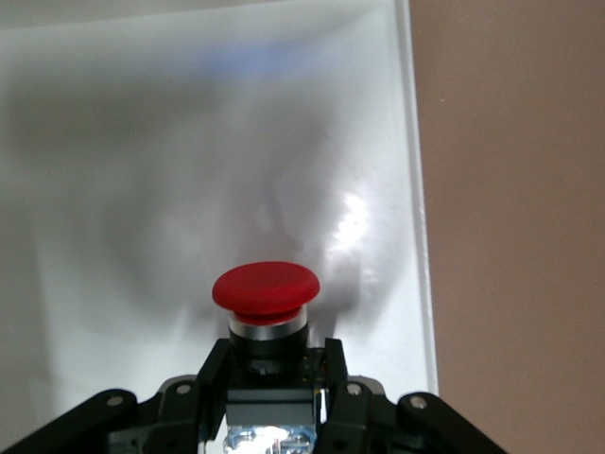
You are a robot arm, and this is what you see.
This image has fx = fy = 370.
The true width of the red button at <266, 292> is 38 mm.
